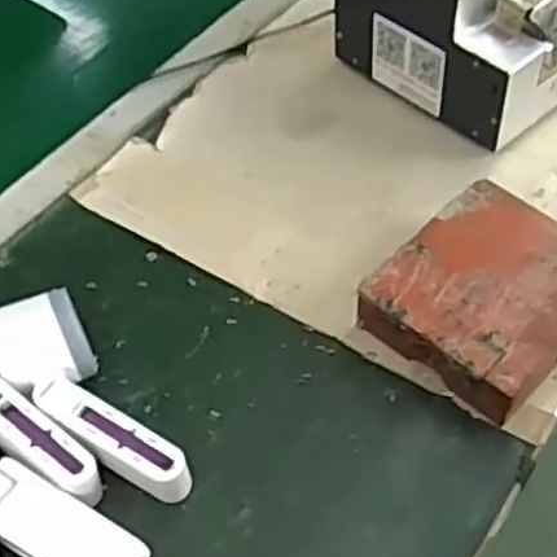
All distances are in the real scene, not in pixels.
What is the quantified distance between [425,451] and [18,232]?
34.7 centimetres

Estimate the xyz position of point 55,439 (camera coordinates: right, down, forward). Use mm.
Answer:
(-130, 95, 497)

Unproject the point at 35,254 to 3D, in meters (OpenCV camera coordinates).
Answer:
(-0.175, -0.015, 0.643)

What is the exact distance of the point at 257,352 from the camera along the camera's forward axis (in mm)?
581

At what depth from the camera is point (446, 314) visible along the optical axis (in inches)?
21.14

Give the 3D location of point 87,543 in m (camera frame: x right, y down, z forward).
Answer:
(-0.109, 0.152, 0.476)

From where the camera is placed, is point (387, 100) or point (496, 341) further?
point (387, 100)

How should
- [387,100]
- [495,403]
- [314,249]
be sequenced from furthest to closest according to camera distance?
[387,100], [314,249], [495,403]

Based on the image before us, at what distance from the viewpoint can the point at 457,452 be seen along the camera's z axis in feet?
1.667

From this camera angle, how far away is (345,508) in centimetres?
49.7

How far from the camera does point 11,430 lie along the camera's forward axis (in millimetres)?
500

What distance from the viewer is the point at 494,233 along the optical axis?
58.0 centimetres

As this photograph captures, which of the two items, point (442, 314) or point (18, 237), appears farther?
point (18, 237)

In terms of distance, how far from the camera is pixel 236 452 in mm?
530

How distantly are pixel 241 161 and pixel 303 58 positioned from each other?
140 millimetres

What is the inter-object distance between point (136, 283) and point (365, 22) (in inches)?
11.48

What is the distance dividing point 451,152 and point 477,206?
107 mm

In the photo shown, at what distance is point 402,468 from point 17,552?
0.229m

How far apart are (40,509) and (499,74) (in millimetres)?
443

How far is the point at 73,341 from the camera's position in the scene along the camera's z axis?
0.539 meters

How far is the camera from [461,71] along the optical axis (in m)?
0.664

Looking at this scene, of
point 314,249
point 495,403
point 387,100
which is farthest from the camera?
point 387,100
